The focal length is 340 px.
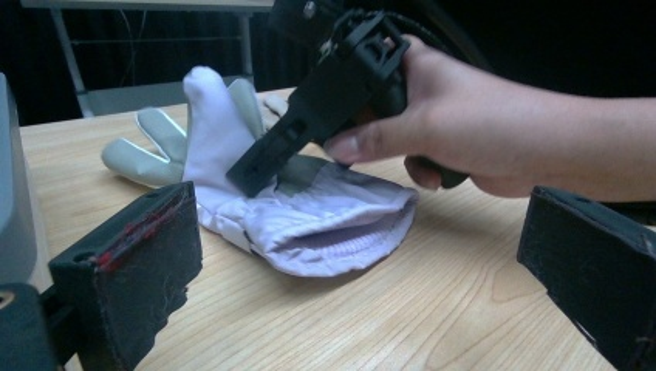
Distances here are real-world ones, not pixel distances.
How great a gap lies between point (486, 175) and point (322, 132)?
9.3 cm

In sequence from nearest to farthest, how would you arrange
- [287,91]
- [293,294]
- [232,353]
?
[232,353] < [293,294] < [287,91]

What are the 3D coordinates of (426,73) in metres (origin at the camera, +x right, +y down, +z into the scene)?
(0.055, -0.063, 0.187)

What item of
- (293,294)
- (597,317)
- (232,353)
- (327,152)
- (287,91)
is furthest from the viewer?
(287,91)

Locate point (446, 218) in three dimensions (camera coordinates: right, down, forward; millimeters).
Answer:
(86, 24, 245)

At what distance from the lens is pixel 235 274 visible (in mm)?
187

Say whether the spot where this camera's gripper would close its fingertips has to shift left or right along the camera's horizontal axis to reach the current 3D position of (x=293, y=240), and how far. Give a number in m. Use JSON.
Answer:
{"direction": "left", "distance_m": 0.028}

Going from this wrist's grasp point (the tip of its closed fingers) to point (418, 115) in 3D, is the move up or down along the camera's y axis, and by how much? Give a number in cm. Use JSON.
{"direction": "up", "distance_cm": 4.5}

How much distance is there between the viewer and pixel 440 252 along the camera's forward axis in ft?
0.69

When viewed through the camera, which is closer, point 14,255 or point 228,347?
point 14,255

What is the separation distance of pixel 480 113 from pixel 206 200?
17.8 cm

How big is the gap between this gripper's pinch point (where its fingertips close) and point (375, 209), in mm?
83

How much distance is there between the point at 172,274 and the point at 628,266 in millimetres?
93

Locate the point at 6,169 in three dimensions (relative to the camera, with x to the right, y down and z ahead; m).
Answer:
(-0.093, -0.005, 0.097)

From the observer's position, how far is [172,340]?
149 mm

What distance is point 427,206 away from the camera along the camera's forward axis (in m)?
0.26

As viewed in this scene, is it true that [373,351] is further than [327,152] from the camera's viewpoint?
No

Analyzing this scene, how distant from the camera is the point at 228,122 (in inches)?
9.11

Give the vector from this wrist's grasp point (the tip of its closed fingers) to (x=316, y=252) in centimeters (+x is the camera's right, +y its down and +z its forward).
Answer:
(-1.6, 2.8, 6.4)

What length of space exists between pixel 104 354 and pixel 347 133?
0.519 ft

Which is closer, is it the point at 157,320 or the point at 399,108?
the point at 157,320

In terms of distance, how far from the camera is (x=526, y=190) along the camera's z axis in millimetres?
187

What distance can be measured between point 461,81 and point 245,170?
138 mm

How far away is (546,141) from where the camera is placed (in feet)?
0.53

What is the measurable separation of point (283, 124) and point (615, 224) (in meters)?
0.14

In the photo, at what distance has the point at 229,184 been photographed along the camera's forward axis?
23.1 cm

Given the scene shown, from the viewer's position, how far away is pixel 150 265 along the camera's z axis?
6.8cm
